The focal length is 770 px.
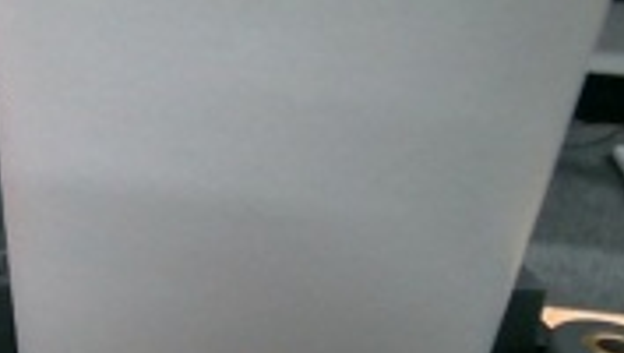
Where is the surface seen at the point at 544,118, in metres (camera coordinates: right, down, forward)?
(0.016, -0.004, 0.060)

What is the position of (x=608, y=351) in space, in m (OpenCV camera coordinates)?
(0.027, 0.016, 0.079)

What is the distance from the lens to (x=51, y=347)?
2.57 inches

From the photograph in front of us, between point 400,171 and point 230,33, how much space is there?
0.016 meters

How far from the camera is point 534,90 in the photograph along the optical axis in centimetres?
5.9

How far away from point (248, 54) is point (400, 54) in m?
0.010

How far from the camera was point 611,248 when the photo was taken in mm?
1654

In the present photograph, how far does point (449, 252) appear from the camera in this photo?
0.064 meters

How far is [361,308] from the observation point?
6.4cm

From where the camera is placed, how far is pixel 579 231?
5.586ft

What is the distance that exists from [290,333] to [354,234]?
1.0 centimetres

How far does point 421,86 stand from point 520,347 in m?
0.038

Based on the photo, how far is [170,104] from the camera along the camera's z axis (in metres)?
0.053

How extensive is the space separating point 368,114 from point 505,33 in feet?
0.034

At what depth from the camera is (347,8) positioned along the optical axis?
0.170 feet

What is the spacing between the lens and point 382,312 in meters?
0.065

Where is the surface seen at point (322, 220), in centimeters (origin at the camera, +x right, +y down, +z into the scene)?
(0.1, 0.3, 5.9)
